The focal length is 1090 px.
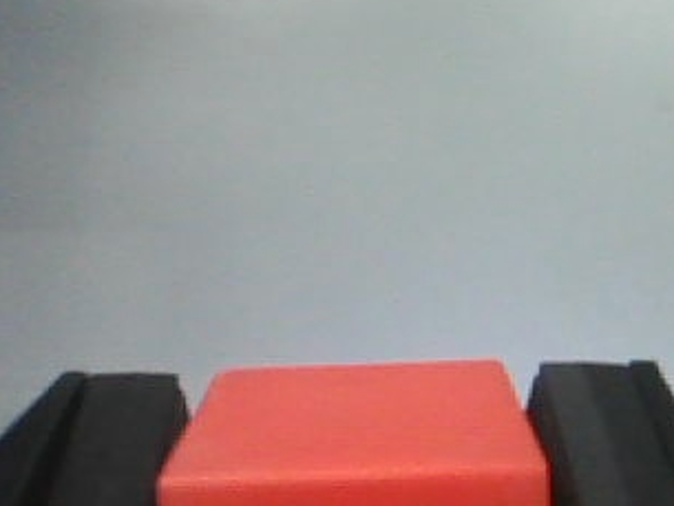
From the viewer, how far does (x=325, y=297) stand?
121.6 centimetres

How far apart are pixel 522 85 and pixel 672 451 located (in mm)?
1259

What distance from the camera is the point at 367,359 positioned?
1182 mm

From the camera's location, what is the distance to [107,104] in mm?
1333

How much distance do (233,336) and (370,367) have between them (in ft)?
3.536

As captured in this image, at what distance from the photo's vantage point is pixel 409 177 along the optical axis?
127.9 centimetres

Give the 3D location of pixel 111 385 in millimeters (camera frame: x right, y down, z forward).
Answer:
(-23, 13, 115)

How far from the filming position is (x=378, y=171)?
128.3 centimetres

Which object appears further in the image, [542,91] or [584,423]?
[542,91]

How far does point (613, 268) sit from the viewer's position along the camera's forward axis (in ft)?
3.994

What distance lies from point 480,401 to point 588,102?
1.244 meters

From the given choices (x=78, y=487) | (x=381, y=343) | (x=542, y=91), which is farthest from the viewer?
(x=542, y=91)

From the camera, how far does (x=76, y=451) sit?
0.108m

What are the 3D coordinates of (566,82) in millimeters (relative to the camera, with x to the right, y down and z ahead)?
(280, -207, 1326)

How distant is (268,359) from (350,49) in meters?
0.417

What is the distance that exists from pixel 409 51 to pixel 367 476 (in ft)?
4.214

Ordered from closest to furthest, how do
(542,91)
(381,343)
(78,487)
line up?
(78,487) → (381,343) → (542,91)

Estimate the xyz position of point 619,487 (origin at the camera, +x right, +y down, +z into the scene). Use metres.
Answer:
(0.025, 0.021, 0.100)

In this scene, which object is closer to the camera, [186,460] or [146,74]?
[186,460]

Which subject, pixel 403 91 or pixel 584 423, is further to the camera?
pixel 403 91

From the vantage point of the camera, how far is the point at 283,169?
50.75 inches

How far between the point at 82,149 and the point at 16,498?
1.248 m

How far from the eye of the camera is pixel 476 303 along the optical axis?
3.956 ft
